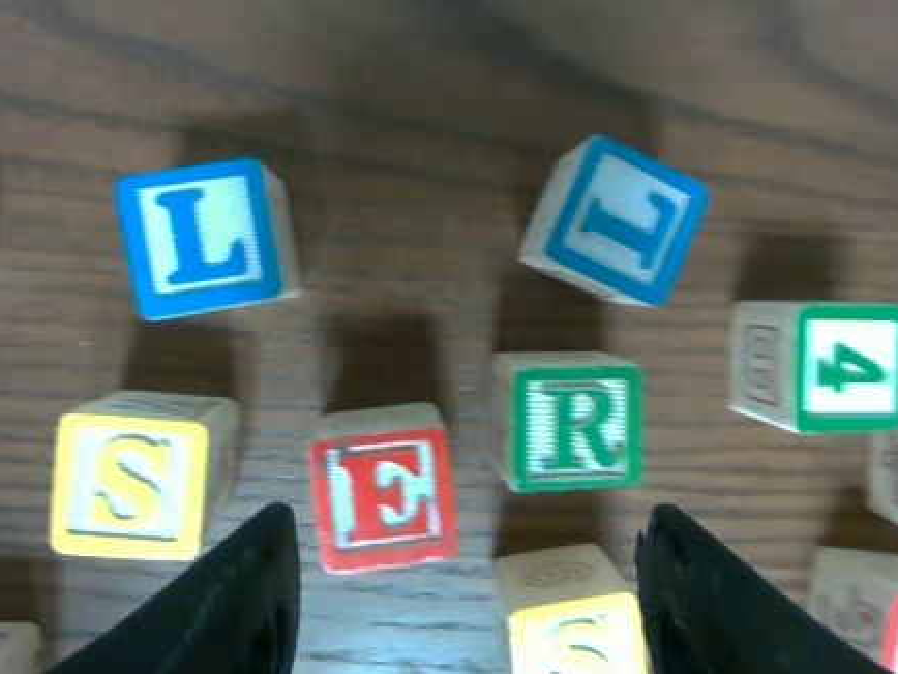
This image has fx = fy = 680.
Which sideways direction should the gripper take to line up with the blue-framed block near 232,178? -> left
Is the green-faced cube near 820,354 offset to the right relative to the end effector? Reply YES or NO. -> YES
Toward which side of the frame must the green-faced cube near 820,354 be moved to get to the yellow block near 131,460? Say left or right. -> left
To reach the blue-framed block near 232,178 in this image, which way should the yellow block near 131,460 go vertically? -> up
